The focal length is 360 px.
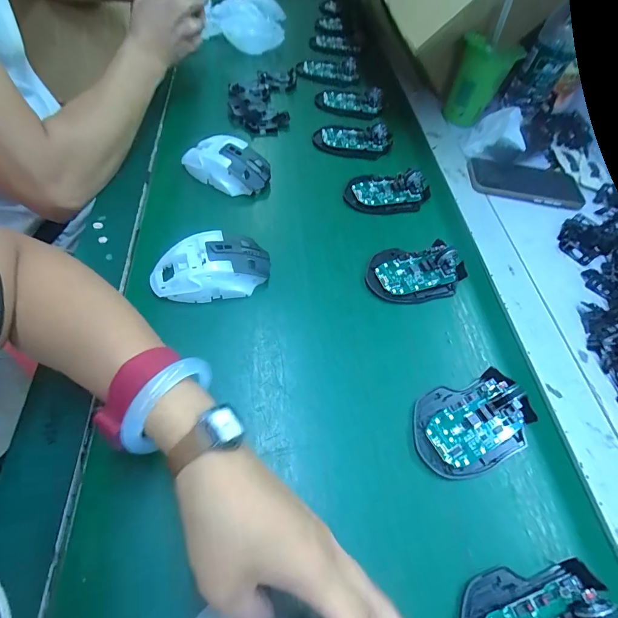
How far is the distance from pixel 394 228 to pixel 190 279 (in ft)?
0.83

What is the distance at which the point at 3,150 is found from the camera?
0.34 meters

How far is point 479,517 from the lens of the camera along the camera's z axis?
28.3 cm

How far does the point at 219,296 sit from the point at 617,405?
1.318 feet

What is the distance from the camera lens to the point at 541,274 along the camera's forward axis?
442 millimetres

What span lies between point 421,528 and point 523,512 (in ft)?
0.28

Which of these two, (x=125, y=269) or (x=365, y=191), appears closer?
(x=125, y=269)

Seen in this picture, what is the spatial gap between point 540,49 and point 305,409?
65.6 cm

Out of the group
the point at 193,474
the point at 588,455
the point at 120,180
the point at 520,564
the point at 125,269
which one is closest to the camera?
the point at 193,474

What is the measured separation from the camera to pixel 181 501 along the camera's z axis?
7.47 inches

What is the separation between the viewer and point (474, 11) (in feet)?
1.72

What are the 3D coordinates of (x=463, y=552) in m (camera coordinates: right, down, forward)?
(0.115, 0.180, 0.269)

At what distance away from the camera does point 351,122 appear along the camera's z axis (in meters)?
0.57

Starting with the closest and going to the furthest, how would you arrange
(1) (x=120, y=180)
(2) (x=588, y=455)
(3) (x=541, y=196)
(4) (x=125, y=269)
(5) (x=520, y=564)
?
(5) (x=520, y=564)
(2) (x=588, y=455)
(4) (x=125, y=269)
(1) (x=120, y=180)
(3) (x=541, y=196)

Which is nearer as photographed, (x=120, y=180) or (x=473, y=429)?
(x=473, y=429)

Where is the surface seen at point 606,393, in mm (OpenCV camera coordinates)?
(293, 83, 357)

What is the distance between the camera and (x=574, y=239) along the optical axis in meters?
0.47

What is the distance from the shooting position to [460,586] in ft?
0.84

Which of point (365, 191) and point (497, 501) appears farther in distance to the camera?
point (365, 191)

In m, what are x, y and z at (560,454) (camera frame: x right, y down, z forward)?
(0.221, 0.127, 0.319)

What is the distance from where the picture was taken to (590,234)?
0.47 meters

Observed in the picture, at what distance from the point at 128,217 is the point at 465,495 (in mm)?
430

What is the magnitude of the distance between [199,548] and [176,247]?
0.26 meters
